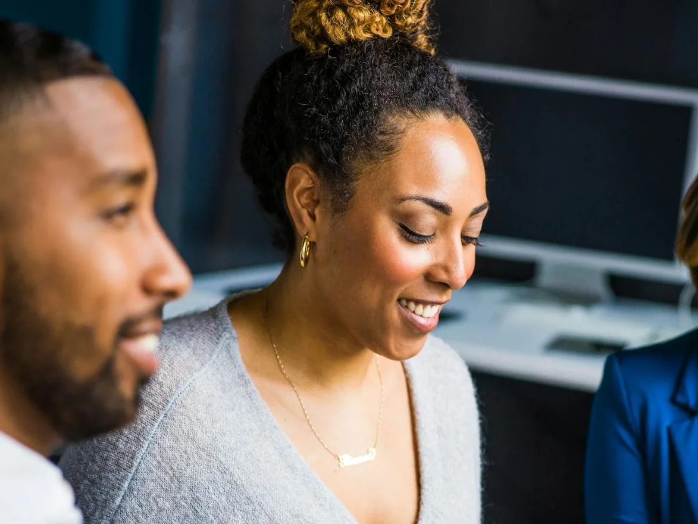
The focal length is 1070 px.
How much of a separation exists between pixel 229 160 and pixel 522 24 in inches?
37.9

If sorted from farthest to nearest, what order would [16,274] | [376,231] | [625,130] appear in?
[625,130], [376,231], [16,274]

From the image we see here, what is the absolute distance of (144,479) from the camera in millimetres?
1215

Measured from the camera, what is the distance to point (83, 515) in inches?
47.7

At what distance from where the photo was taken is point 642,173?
2.77m

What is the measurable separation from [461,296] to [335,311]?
5.71 ft

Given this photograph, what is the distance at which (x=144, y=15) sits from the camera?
10.4 ft

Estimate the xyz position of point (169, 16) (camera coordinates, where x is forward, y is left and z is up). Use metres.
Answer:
(3.01, 0.50, 0.68)

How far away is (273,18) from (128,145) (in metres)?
2.52

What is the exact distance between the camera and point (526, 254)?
291 centimetres

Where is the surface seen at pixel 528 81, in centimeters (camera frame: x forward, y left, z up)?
(282, -48, 48)

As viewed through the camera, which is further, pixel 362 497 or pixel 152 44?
pixel 152 44

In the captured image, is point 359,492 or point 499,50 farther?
point 499,50

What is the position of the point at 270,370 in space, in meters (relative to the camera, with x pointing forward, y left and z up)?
(1.33, 0.10, -0.13)

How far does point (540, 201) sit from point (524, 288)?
31 cm

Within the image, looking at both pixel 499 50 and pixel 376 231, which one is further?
pixel 499 50

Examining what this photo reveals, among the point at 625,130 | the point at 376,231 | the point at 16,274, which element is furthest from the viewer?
the point at 625,130

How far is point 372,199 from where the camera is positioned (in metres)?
1.23

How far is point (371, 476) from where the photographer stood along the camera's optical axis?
1327 millimetres

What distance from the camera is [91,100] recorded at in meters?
0.74

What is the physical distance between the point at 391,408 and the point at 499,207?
1578mm

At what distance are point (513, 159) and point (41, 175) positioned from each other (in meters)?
2.26

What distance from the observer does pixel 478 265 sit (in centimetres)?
331
